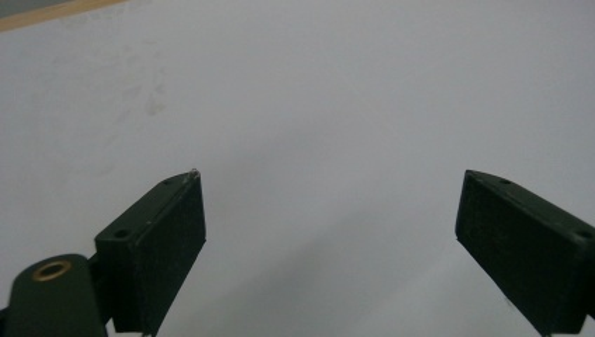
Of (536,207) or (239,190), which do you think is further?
(239,190)

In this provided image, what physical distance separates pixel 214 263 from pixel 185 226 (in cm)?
7.2

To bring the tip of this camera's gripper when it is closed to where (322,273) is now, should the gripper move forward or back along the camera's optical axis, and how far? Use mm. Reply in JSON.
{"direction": "forward", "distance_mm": 32}

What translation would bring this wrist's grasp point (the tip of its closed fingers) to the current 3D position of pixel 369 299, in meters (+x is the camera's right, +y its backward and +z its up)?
(0.023, -0.024, -0.052)

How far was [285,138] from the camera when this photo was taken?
19.7cm

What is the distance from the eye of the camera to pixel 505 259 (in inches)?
3.03

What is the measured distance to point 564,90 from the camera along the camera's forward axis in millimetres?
215

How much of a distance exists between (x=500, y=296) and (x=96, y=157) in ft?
0.770

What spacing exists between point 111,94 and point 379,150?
7.85 inches

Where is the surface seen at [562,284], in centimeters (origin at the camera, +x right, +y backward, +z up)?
(5.4, -6.2, -2.4)

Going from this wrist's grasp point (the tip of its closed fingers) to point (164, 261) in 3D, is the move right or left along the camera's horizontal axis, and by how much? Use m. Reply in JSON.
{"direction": "left", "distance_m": 0.042}

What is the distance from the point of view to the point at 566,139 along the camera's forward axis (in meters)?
0.189

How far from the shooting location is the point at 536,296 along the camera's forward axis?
0.068 meters

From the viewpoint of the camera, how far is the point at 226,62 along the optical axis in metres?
0.247

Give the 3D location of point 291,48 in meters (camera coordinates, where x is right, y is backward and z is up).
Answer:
(-0.006, -0.256, 0.101)

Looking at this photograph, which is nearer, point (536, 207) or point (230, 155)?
point (536, 207)

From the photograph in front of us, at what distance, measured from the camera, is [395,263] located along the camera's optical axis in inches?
5.80

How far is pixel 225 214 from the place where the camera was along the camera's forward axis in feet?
0.544

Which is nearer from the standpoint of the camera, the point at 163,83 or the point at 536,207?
the point at 536,207

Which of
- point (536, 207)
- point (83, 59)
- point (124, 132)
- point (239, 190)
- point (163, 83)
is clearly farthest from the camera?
point (83, 59)

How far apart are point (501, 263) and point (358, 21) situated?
0.840 feet

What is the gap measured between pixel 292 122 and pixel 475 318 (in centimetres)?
14.5

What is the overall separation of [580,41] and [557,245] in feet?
0.935

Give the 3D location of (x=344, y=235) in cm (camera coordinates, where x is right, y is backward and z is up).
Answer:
(2.4, -15.7, -3.4)

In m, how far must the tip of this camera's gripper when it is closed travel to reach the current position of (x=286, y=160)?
0.076

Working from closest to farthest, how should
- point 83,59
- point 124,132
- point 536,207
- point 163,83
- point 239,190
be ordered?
point 536,207 → point 239,190 → point 124,132 → point 163,83 → point 83,59

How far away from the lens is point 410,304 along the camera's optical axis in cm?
13.6
